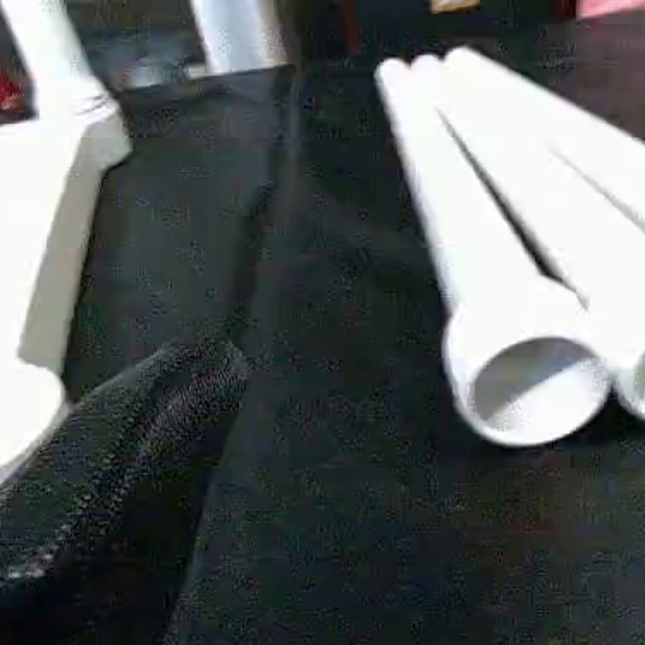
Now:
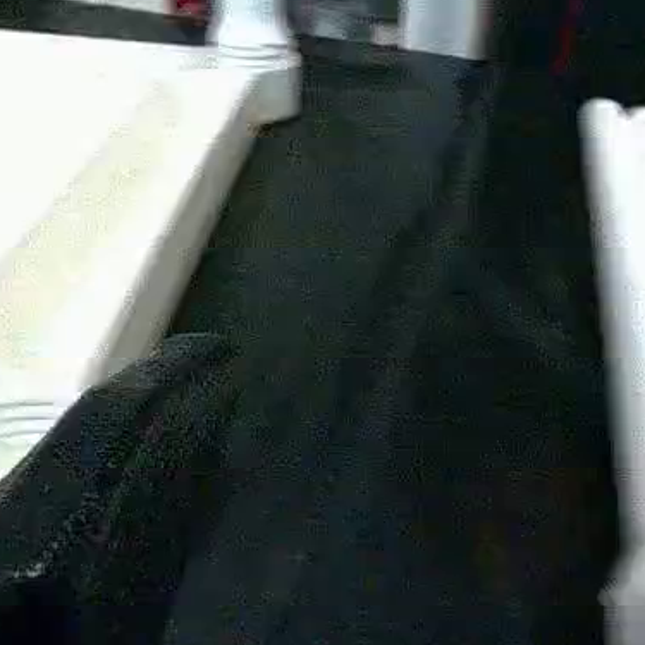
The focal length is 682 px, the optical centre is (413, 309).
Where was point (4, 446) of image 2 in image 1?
out of view
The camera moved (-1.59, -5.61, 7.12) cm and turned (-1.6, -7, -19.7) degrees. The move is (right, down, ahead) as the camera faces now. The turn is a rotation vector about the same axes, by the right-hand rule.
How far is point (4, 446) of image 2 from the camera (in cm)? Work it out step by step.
Match in image 1: out of view, so can't triangulate
Depth by eye ≈ 19.1 cm
